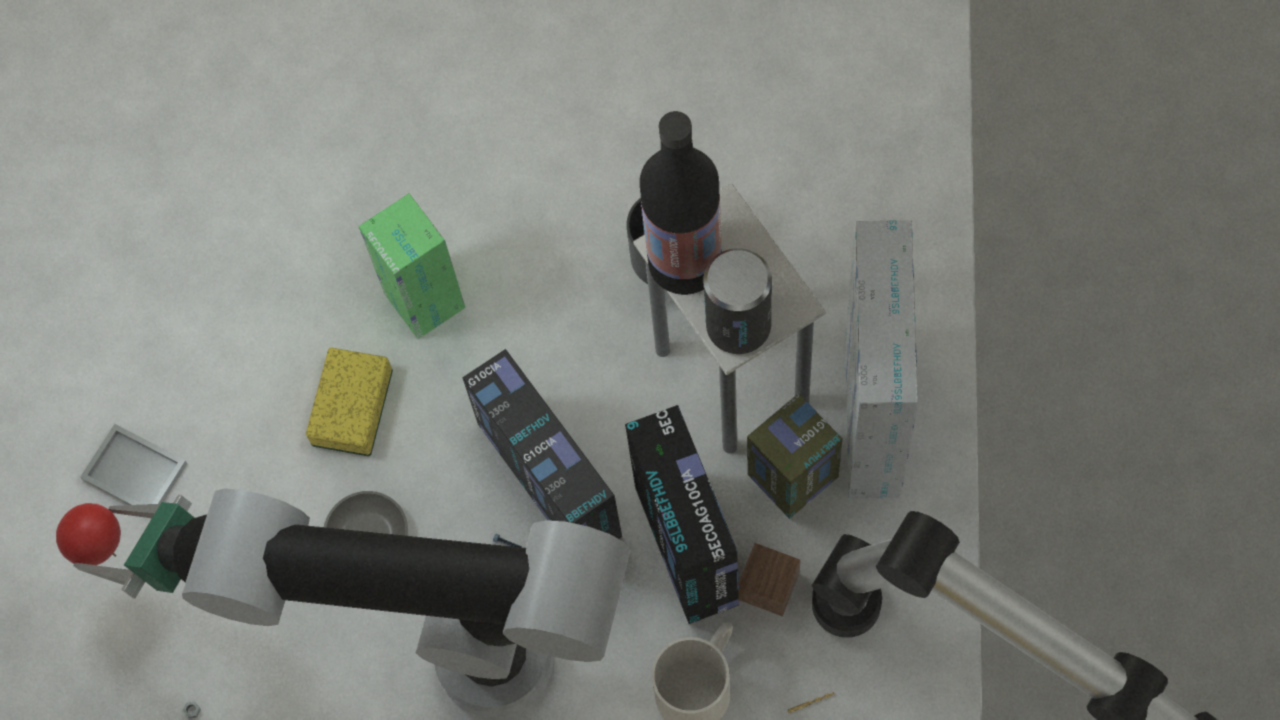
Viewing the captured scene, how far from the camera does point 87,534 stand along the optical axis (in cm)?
239.4

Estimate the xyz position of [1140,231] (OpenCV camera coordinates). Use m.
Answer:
(0.764, -0.196, 3.527)

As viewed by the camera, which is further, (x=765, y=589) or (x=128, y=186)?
(x=128, y=186)

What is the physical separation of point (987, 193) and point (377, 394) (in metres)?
1.308

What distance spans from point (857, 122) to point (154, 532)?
0.967 metres

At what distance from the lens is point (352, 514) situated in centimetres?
258.0

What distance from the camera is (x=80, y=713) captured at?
2.516 meters

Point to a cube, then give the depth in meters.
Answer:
(768, 579), 2.480 meters

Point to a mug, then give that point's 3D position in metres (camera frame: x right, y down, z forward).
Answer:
(693,677), at (0.058, 0.343, 2.495)

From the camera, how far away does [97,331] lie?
2682 millimetres

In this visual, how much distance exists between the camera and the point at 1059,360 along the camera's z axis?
3.457 metres

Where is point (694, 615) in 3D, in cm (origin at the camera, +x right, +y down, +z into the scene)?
(5.9, 27.6, 249.5)

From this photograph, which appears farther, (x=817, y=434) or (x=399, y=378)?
(x=399, y=378)

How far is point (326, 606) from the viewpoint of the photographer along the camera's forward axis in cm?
254.7

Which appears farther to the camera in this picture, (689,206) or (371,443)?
(371,443)

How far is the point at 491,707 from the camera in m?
2.462

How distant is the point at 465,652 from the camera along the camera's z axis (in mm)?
2274

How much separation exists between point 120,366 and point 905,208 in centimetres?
92.7

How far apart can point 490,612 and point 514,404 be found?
0.364 metres
